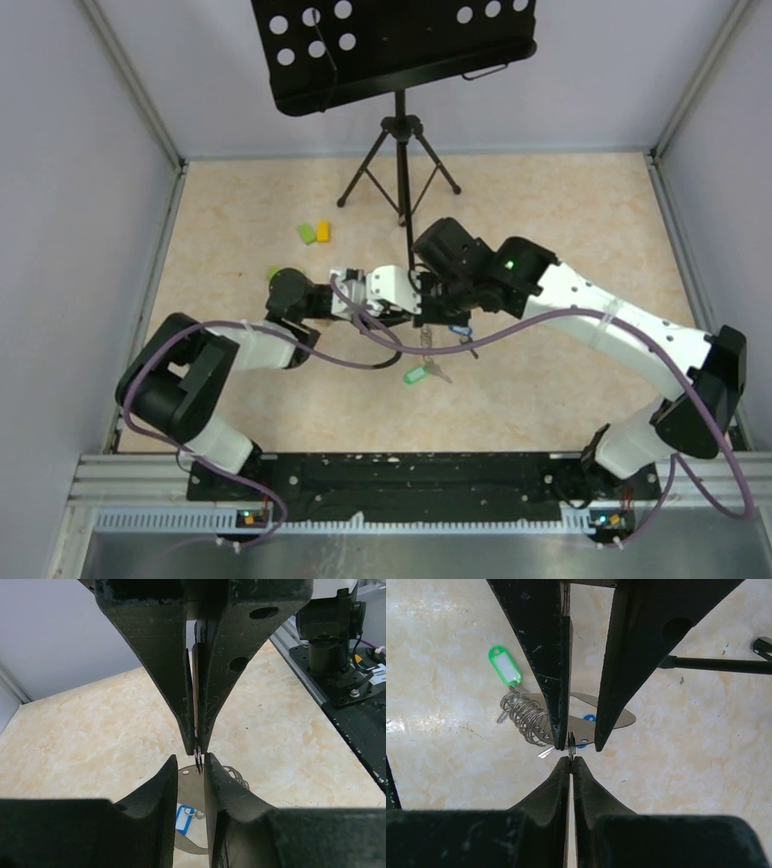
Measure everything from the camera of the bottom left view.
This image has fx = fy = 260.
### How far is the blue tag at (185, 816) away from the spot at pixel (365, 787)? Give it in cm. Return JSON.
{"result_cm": 22.2}

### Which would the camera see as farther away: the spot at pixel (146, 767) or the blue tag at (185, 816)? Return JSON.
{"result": "spot at pixel (146, 767)"}

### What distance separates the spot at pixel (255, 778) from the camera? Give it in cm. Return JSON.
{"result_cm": 35.7}

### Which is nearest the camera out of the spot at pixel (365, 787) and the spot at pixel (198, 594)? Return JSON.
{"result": "spot at pixel (198, 594)"}

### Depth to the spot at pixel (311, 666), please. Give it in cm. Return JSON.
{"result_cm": 46.1}

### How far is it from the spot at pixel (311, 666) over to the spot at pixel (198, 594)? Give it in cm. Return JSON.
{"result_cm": 42.9}

